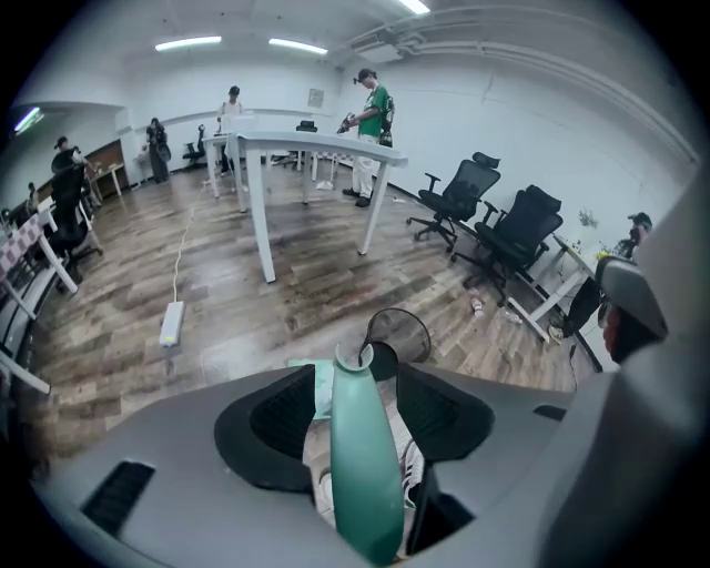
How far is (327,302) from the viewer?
90.8 cm

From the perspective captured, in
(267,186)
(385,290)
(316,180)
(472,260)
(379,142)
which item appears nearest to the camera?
(385,290)

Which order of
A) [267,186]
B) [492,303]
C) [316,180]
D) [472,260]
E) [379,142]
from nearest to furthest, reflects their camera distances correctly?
[492,303], [472,260], [379,142], [267,186], [316,180]

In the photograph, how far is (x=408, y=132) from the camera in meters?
2.549

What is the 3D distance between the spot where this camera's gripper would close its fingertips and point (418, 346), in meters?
0.622

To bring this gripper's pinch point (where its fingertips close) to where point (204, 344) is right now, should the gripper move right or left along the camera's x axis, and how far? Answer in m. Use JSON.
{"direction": "left", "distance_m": 0.694}

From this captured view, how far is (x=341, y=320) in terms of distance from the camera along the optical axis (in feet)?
2.776

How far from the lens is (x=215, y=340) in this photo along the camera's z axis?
24.08 inches

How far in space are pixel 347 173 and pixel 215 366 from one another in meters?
4.207

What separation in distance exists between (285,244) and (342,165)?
4.253 meters

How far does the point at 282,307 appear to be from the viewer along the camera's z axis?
81.9cm

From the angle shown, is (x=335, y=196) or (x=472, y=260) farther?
(x=335, y=196)

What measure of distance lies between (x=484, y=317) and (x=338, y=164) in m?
5.010

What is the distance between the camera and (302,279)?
0.986 metres

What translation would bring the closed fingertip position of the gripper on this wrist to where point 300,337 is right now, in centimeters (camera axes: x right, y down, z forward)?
(-26.7, 19.9, 62.3)

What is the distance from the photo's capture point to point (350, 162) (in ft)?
13.251

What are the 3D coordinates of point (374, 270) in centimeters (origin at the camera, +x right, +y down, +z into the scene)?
(13.1, -9.6, 118.5)

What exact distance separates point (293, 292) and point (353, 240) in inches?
29.22

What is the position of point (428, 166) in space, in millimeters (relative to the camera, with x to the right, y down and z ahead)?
(1323, -2129, 2545)

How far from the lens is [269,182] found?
2224 millimetres

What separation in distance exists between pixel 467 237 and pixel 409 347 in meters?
2.322

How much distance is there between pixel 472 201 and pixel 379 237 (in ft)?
3.442

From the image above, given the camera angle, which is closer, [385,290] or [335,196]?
[385,290]

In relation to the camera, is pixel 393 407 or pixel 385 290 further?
pixel 385 290

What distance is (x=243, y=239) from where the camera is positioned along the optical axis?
3.746 feet

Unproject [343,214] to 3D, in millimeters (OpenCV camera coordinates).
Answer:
(-140, -762, 1763)

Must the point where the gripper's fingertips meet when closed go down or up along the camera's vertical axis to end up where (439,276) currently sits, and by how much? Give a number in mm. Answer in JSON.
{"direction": "up", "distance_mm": 110}
